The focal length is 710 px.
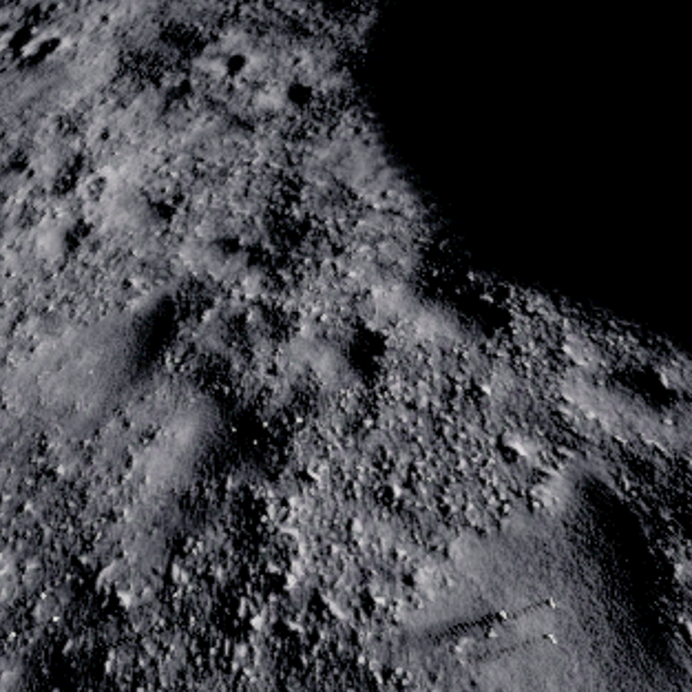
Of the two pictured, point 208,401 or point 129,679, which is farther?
point 208,401

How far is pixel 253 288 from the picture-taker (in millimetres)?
6608

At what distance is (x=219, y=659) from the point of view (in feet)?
13.1

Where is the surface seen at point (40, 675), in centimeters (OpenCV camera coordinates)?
(-181, 193, 405)

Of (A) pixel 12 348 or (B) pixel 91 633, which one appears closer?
(B) pixel 91 633

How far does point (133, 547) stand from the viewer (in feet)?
15.1

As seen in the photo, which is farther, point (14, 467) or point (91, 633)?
point (14, 467)

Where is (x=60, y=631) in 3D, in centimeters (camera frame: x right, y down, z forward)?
(-176, 175, 424)

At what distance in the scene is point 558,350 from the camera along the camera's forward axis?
551 cm

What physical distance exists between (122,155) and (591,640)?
8007mm

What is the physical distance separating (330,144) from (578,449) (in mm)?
5374

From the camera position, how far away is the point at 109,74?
1161 cm

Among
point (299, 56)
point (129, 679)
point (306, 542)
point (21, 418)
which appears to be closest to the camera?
point (129, 679)

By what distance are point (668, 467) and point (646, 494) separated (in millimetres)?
264

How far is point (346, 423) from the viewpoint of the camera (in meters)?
5.17

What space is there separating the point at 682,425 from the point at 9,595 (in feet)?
14.8

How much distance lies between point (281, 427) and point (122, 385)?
1529 millimetres

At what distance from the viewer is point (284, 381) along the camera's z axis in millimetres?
5581

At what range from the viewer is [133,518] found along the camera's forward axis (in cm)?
476

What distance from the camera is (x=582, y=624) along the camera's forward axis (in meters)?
3.93

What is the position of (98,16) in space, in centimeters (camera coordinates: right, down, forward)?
(-515, -681, 1390)

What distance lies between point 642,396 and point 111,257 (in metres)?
5.26

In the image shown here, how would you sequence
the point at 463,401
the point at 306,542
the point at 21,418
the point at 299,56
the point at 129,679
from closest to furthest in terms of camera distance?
the point at 129,679, the point at 306,542, the point at 463,401, the point at 21,418, the point at 299,56
